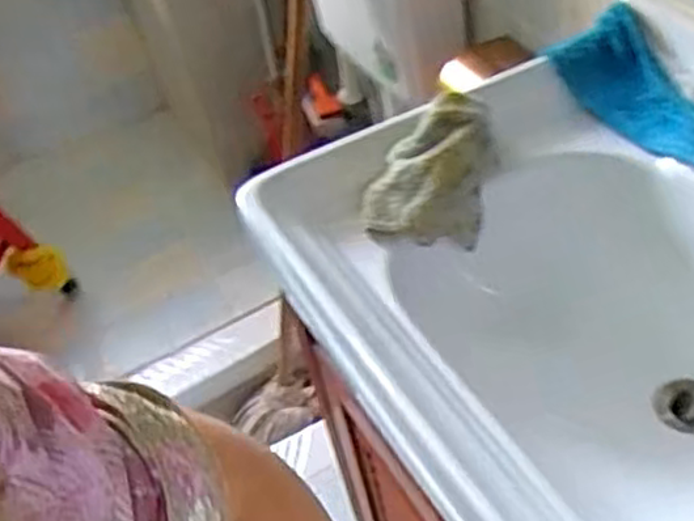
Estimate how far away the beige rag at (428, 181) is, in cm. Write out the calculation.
Opposite edges: (441, 91), (440, 242)
True span ≈ 14.0 cm
Apparent span = √((441 - 440)² + (242 - 91)²) = 151 px
Focal length ≈ 850 px
Distance from the camera = focal length × true span / apparent span = 850 × 14.0 / 151 = 78.8 cm
